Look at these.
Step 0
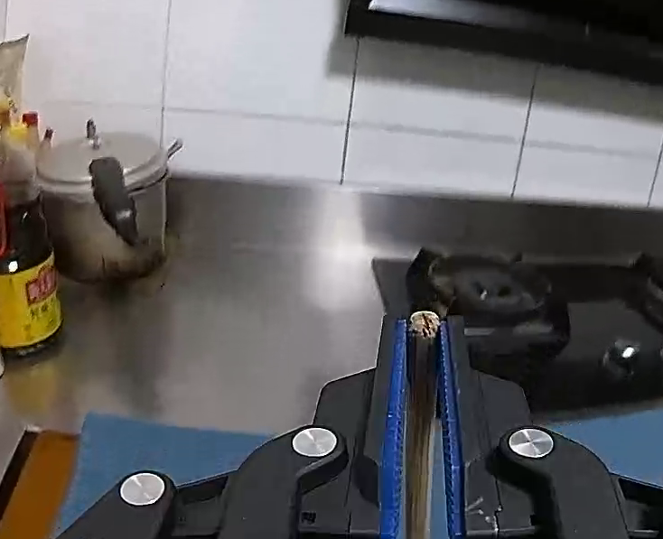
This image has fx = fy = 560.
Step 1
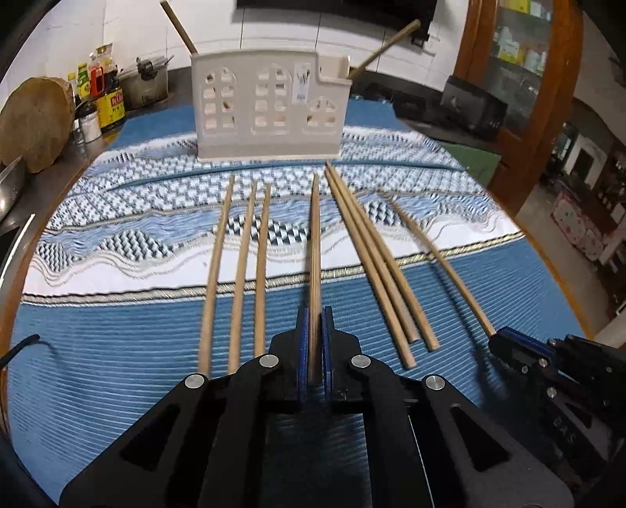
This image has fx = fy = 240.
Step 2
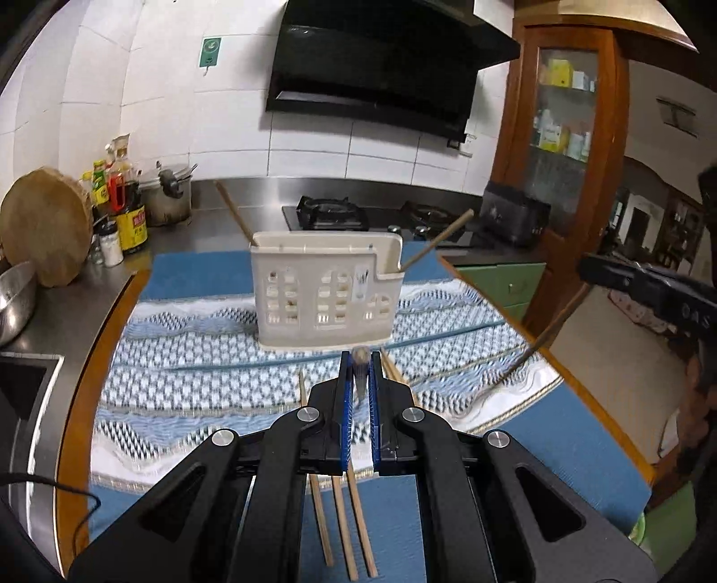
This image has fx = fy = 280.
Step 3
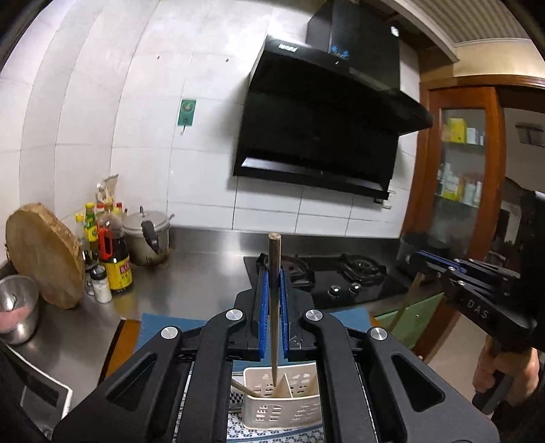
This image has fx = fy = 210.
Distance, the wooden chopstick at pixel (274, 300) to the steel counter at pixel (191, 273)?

Roughly 759mm.

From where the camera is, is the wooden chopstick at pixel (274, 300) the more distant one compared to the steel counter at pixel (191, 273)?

Nope.

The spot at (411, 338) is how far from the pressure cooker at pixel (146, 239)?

Roughly 1458mm.

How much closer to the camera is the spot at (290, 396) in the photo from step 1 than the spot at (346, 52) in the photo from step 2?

677mm.

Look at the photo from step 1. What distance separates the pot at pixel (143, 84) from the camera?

Roughly 515mm.

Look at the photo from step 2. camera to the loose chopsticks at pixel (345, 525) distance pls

Roughly 178mm.

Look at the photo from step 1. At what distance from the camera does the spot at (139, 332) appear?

Roughly 129mm.

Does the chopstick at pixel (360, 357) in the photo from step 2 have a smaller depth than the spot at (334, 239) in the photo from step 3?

Yep.

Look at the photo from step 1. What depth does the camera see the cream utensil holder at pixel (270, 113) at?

Roughly 244mm.

